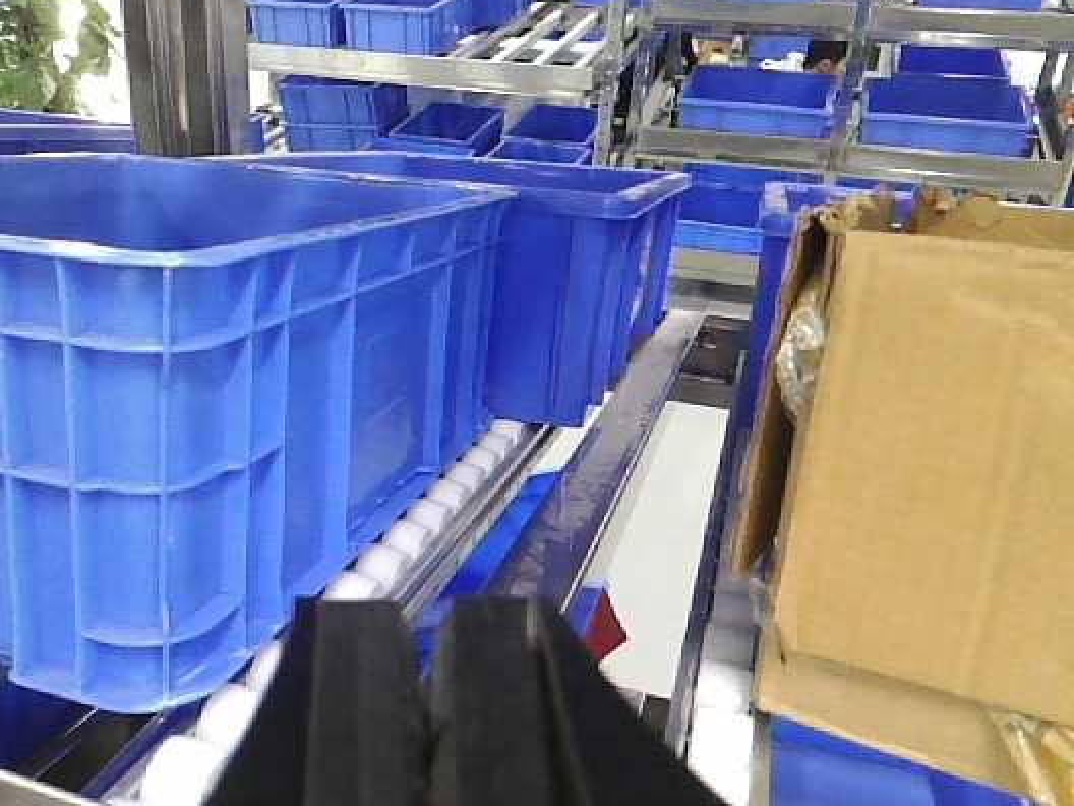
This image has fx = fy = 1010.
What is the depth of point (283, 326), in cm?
37.7
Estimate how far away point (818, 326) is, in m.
0.361
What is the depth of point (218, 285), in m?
0.332
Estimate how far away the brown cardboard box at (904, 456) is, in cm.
35.8
